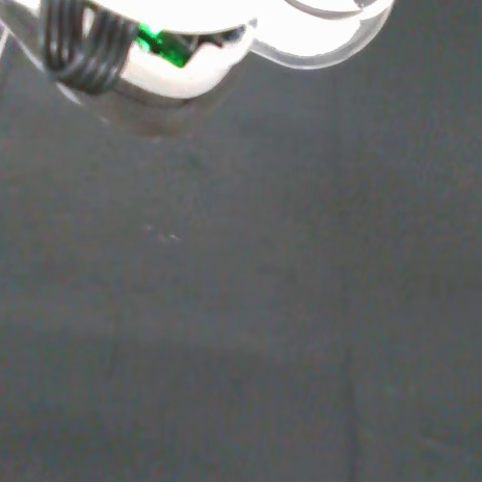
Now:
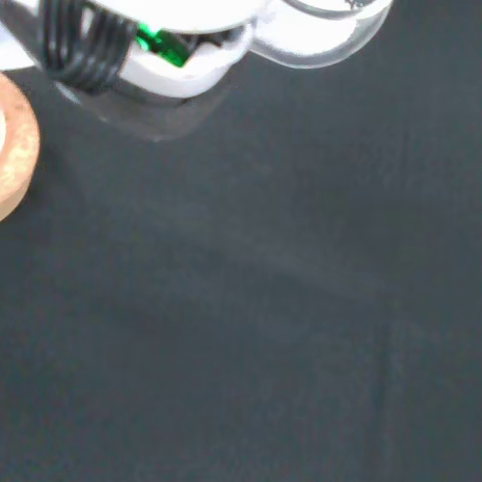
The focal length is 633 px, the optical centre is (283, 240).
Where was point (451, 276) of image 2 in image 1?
[421, 319]
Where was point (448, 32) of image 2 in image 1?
[374, 53]
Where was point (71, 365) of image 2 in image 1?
out of view
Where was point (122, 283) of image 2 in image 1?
[0, 411]
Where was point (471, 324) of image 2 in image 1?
[455, 372]
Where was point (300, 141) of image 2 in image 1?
[213, 202]
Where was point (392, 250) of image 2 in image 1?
[342, 304]
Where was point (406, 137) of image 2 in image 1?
[342, 173]
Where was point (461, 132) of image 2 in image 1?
[407, 155]
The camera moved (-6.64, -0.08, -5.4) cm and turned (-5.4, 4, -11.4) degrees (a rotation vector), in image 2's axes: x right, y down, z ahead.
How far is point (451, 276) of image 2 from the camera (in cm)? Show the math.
In image 1: (421, 319)
Lens distortion: small
Without the rotation = (421, 319) rotated by (5.4, -4, 11.4) degrees = (363, 280)
Shift in x = 363 - 451 = -88 px
Pixels from centre = 363 - 283 = 80 px
Depth = (focal length * move right - pixels from centre * move ahead) / shift = (633 * (-6.64) - 80 * (-5.4)) / (-88) = (-4203.12 - (-432)) / (-88) = -3771.12 / (-88) = 42.9 cm
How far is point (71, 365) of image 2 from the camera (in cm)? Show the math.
In image 1: out of view, so can't triangulate
Depth ~ 29.6 cm
